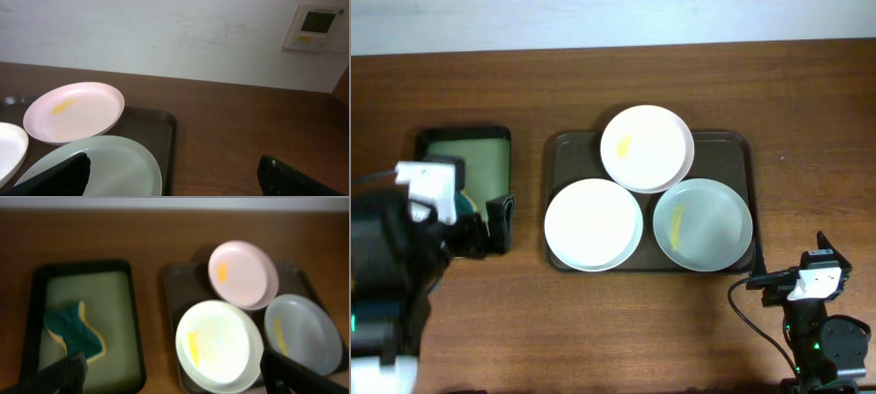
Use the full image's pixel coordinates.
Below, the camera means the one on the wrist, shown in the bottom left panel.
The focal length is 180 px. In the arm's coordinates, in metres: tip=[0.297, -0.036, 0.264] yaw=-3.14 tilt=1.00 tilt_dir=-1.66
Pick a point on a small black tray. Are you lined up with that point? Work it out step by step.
Small black tray: at (136, 333)
Going straight down, the gripper lands at: (152, 389)
Gap right in the image ~ -0.041 m
Gap up in the image ~ 0.101 m
Image right, in the arm's axes = (cos(yaw), sin(yaw)) = (cos(-3.14), sin(-3.14)) = (-1.000, -0.002)
Image up, in the arm's axes = (-sin(yaw), cos(yaw)) = (0.002, -1.000)
Move = gap right * image right + gap up * image up = -0.041 * (-1.000, -0.002) + 0.101 * (0.002, -1.000) = (0.041, -0.101) m
New position = tip + move = (0.297, -0.036) + (0.041, -0.101) = (0.338, -0.137) m
Length of the move = sqrt(0.041**2 + (-0.101)**2) = 0.109 m
Lined up (within 0.02 m)? 0.109 >= 0.02, so no
